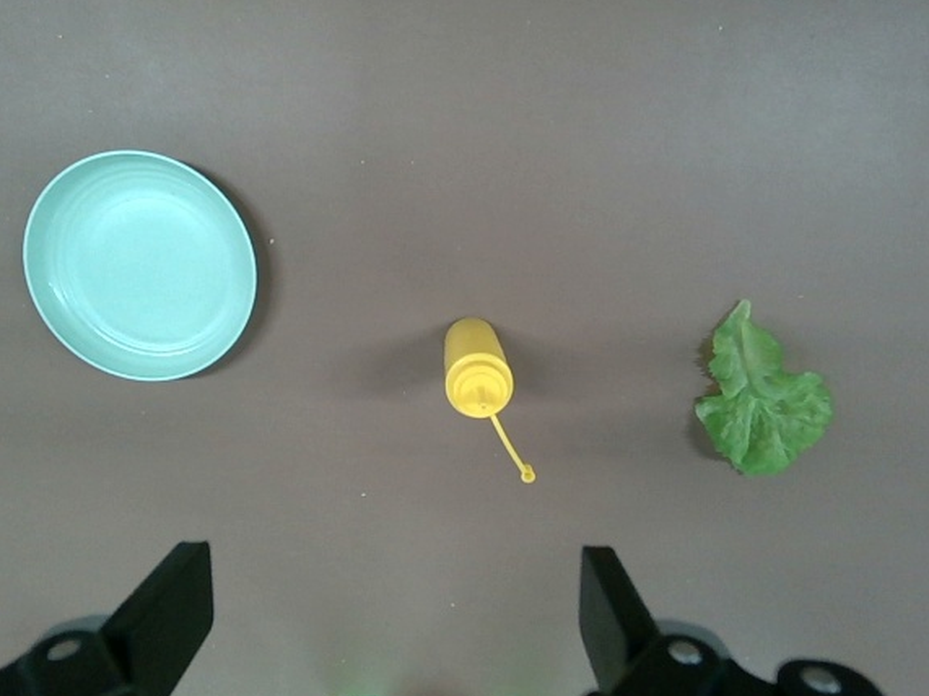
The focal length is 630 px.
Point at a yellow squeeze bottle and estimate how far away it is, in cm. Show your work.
Pixel: (480, 384)
Endpoints: (456, 409), (510, 397)
Span in pixels = √((510 - 456)² + (409 - 397)²) = 55 px
Physical span ≈ 3.8 cm
Distance from the camera = focal length × physical span / span in pixels = 630 × 3.8 / 55 = 43.5 cm
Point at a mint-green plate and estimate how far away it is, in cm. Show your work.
Pixel: (137, 247)
Endpoints: (54, 180), (225, 351)
Span in pixels = √((225 - 54)² + (351 - 180)²) = 242 px
Physical span ≈ 19.8 cm
Distance from the camera = focal length × physical span / span in pixels = 630 × 19.8 / 242 = 51.5 cm
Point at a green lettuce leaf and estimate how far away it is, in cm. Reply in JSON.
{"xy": [770, 413], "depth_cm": 57.9}
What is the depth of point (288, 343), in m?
0.58
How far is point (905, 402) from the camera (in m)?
0.59
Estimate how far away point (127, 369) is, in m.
0.56
